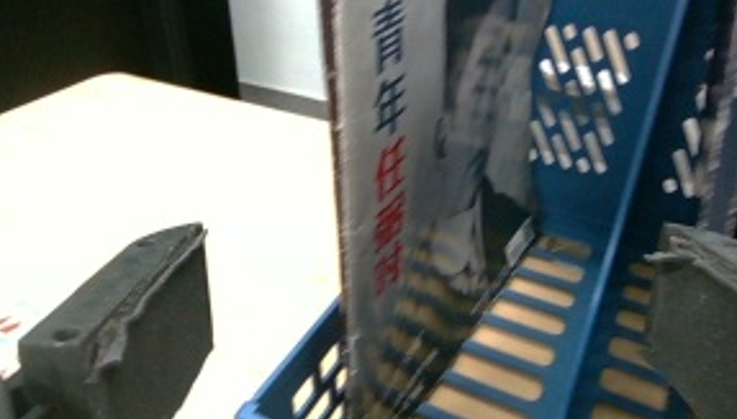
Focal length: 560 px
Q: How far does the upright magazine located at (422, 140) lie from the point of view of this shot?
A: About 185 mm
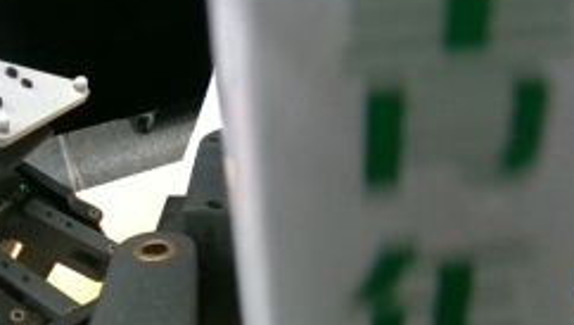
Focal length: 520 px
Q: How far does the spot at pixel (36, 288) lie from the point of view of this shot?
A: About 191 mm
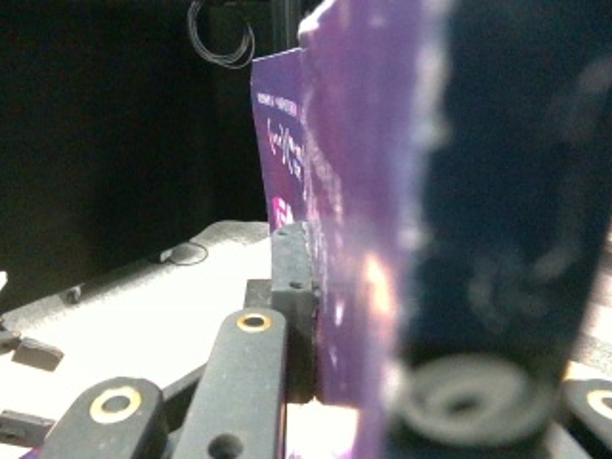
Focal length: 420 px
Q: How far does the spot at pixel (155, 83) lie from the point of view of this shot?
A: About 1349 mm
